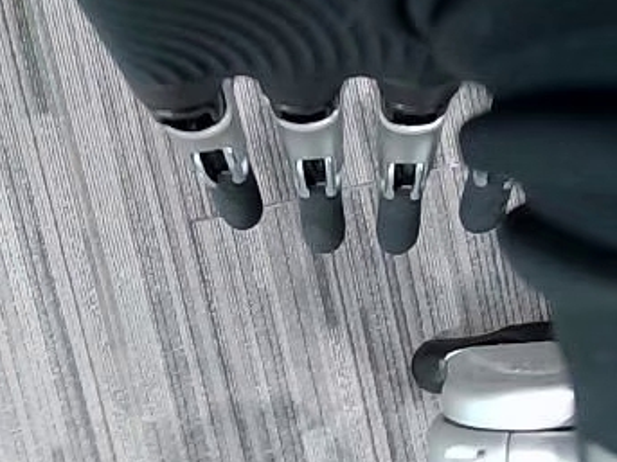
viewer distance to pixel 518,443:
21 cm
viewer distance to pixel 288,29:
9 cm
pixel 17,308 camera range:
56 cm
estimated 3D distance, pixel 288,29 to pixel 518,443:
19 cm
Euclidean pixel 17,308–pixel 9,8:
27 cm
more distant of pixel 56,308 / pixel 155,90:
pixel 56,308
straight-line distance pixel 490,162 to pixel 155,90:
6 cm
